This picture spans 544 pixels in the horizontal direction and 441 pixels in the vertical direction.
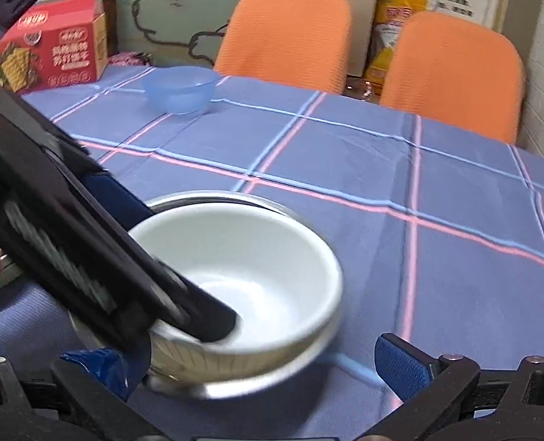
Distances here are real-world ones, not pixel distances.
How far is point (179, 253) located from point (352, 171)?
23.0cm

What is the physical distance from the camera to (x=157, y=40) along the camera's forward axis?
1.603m

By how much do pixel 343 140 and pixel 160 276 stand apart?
36.0 centimetres

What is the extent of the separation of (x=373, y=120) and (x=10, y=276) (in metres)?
0.457

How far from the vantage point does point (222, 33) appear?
1.504m

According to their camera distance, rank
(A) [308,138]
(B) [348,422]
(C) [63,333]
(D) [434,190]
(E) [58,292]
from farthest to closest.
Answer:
1. (A) [308,138]
2. (D) [434,190]
3. (C) [63,333]
4. (B) [348,422]
5. (E) [58,292]

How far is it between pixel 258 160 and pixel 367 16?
96.8 centimetres

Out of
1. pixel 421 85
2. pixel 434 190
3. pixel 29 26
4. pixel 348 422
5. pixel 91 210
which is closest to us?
pixel 91 210

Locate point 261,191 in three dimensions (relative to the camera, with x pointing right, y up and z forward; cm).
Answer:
(-0.9, 2.6, 33.7)

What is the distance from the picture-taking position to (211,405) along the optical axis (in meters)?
0.178

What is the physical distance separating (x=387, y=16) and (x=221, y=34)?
2.385ft

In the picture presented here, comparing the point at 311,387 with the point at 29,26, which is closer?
the point at 311,387

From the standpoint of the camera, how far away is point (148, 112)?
46.9 centimetres

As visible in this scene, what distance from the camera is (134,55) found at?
61.06 inches

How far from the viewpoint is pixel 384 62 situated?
117.2 cm

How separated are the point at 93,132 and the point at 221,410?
36.9 centimetres

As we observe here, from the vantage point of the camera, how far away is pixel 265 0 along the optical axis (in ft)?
2.983

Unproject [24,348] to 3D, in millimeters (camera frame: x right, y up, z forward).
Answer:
(-154, -77, 189)

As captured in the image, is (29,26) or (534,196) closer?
(534,196)

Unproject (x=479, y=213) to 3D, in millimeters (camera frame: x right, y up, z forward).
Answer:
(207, 10, 339)

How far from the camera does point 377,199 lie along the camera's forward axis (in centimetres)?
33.9

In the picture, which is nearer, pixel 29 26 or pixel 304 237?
pixel 304 237

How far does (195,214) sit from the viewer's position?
0.199 metres
